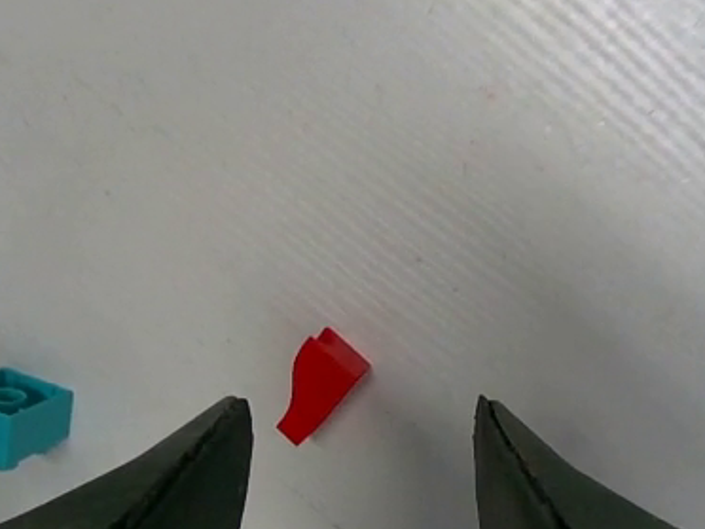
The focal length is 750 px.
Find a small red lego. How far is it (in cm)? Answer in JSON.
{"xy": [326, 368], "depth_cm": 22.9}
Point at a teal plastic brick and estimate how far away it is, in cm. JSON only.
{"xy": [2, 416], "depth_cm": 24.6}
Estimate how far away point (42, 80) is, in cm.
25.0
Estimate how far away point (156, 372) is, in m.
0.262
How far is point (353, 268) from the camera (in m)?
0.234
